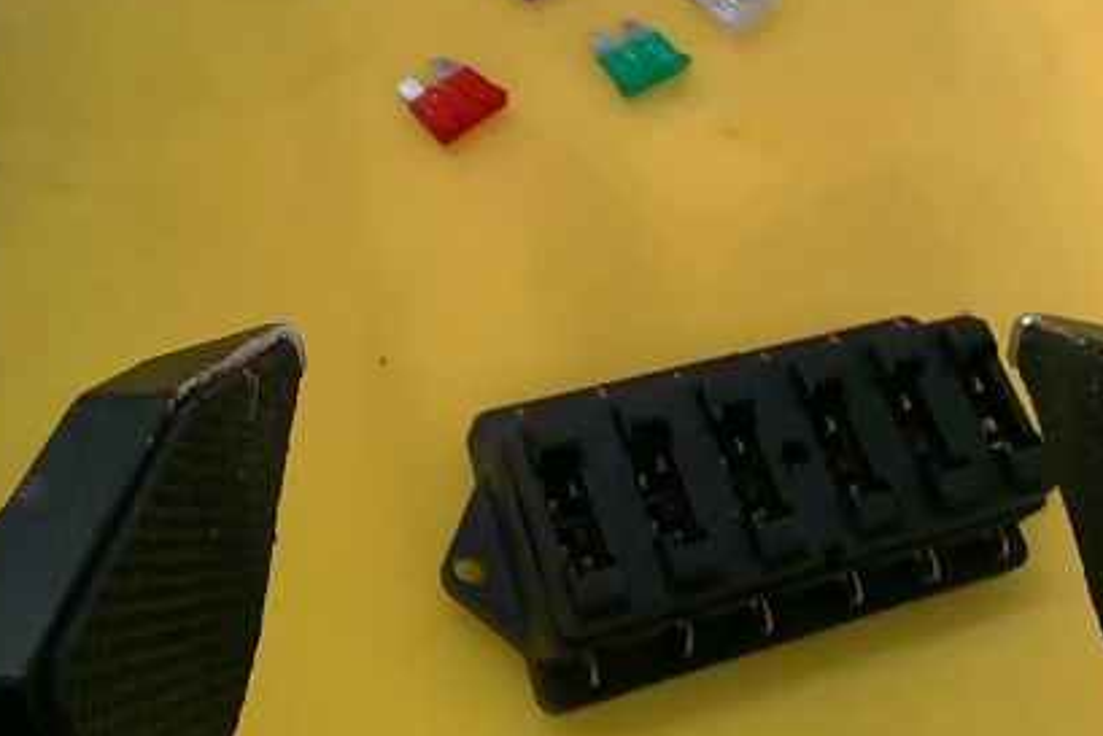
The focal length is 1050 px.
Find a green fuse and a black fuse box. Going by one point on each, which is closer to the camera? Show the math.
Green fuse: at (640, 60), depth ≈ 24.3 cm
Black fuse box: at (670, 524), depth ≈ 17.1 cm
Compare the depths: 17.1 < 24.3
Answer: black fuse box
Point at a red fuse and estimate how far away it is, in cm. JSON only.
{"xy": [462, 95], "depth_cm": 22.9}
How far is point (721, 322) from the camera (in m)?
0.218
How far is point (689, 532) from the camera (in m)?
0.169
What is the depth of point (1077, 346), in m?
0.094
